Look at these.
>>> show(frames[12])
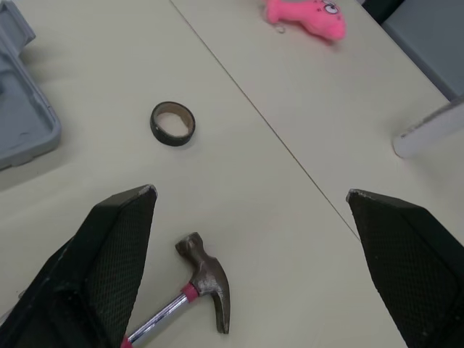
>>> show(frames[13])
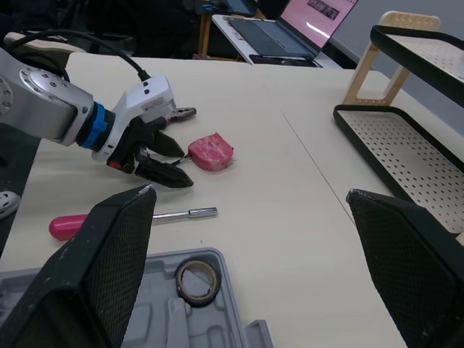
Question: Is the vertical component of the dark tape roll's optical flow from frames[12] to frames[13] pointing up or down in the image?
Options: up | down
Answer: down

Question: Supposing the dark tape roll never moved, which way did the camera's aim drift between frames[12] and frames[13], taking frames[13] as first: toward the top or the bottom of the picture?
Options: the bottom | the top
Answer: the bottom

